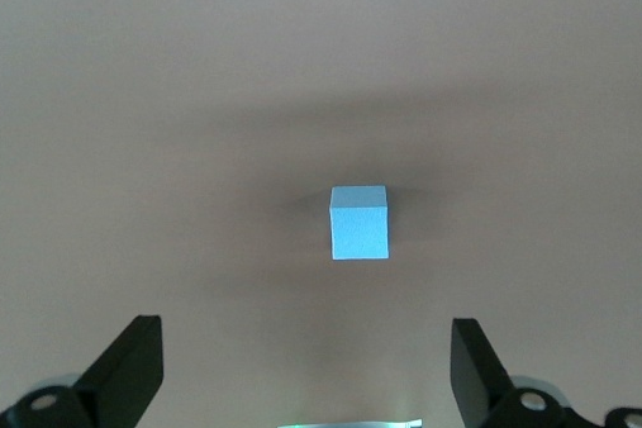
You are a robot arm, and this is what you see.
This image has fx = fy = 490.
Is advancing the gripper 16 cm too little to take its fingertips up to the small sky-blue matte foam cube at (358, 212)? Return a boolean.
=> true
Hey, can you tell whether the gripper is left or right of the small sky-blue matte foam cube at (358, 212) in this picture?
=> left
